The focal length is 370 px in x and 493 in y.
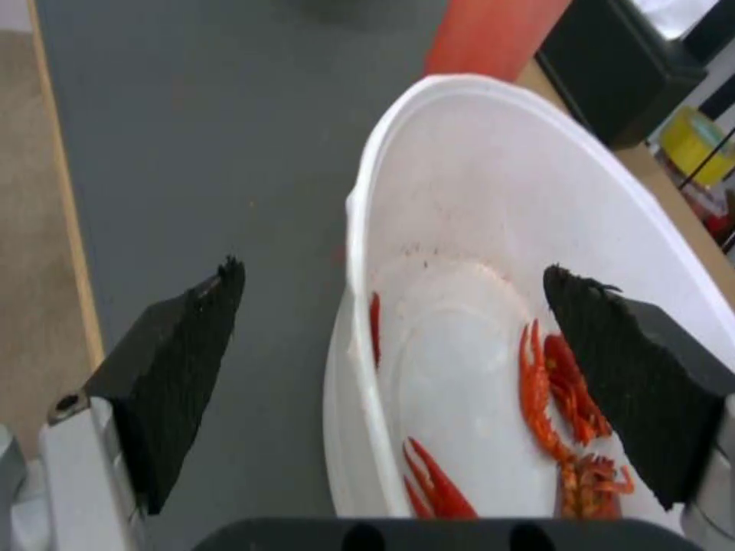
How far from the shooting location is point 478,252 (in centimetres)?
25.8

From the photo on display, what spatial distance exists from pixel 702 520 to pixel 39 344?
1.02 m

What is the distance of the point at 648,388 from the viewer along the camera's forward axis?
8.3 cm

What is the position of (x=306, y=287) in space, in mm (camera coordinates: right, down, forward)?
(-35, 6, 211)

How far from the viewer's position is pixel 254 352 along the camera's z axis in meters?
0.18

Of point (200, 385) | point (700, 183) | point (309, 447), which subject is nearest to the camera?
point (200, 385)

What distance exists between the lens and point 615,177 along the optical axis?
0.21 m

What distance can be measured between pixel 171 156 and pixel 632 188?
0.873 feet

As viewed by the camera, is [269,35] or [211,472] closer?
[211,472]

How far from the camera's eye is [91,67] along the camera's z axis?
0.21 meters

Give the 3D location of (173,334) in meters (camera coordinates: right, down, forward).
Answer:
(-0.044, 0.010, 0.083)

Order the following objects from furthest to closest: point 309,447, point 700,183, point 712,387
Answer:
point 700,183, point 309,447, point 712,387

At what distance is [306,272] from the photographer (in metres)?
0.21

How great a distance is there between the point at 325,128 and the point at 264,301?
0.391 feet

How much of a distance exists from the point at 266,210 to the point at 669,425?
7.76 inches

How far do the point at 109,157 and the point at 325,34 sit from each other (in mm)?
191

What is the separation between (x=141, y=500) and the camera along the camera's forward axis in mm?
73

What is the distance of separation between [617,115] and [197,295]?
0.49 m

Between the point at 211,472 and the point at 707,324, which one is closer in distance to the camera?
the point at 211,472

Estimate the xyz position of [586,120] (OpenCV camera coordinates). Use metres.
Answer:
(0.271, -0.142, 0.457)

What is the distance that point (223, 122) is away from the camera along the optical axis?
9.29 inches

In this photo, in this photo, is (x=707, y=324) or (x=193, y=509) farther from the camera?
(x=707, y=324)

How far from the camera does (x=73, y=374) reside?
2.518 ft
